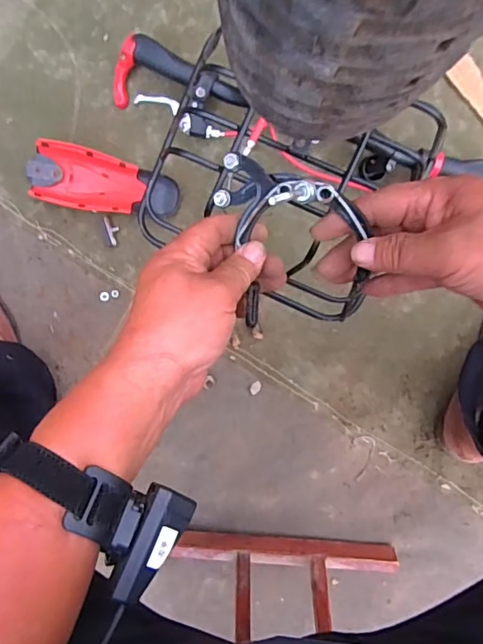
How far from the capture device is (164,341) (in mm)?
303

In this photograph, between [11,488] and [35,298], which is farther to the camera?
[35,298]

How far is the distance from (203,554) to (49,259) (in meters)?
0.469

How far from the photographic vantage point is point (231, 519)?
2.409 feet

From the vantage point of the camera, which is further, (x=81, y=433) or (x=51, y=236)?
(x=51, y=236)

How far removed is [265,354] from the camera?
730 mm

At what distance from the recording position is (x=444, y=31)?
9.3cm

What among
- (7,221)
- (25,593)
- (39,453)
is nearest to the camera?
(25,593)

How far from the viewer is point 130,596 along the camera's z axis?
29.1cm

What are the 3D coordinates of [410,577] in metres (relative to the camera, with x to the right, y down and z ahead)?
(0.236, 0.360, 0.736)

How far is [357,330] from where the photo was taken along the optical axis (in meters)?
0.729

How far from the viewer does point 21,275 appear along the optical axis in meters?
0.715

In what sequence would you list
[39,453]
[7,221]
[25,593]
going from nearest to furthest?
[25,593]
[39,453]
[7,221]

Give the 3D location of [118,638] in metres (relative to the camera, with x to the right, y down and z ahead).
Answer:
(-0.084, 0.217, 0.339)

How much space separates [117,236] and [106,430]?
474mm

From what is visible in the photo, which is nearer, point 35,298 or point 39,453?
point 39,453

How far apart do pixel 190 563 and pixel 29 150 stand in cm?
62.7

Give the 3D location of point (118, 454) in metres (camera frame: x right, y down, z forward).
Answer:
(-0.070, 0.075, 0.284)

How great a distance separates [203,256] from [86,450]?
146 mm

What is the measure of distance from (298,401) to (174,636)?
408mm

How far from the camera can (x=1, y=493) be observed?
0.257 metres

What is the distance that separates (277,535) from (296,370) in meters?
0.234

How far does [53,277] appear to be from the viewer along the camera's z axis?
28.27 inches
